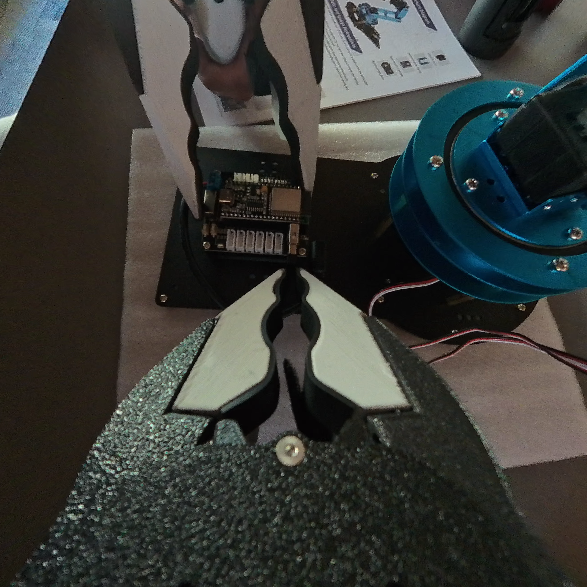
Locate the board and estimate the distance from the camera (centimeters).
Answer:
(254, 209), 15.1 centimeters

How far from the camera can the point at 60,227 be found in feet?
0.600

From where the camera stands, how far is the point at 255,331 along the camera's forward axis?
0.288ft

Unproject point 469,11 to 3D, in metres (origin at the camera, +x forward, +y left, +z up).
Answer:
(0.281, -0.200, 0.322)

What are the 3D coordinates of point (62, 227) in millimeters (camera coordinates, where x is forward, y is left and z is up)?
(183, 172, 49)

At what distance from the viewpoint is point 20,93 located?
107.0 centimetres

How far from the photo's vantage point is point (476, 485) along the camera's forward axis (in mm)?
50

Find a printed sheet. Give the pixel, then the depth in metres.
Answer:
(397, 47), 0.258 metres

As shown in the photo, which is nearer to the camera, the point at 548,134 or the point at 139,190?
the point at 548,134

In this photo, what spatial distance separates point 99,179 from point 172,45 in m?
0.125

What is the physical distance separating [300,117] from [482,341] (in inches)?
7.53

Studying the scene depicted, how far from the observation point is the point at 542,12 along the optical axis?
0.284 m

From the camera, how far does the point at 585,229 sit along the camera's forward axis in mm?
114

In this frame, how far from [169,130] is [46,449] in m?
0.198

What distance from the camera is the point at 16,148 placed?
0.648 ft

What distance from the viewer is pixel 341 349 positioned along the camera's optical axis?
0.264ft

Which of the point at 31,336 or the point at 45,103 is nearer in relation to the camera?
the point at 31,336

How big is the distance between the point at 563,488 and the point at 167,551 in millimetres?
244

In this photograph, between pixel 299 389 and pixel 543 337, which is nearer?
pixel 299 389

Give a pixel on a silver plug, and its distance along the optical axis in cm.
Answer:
(293,241), 14.8 cm
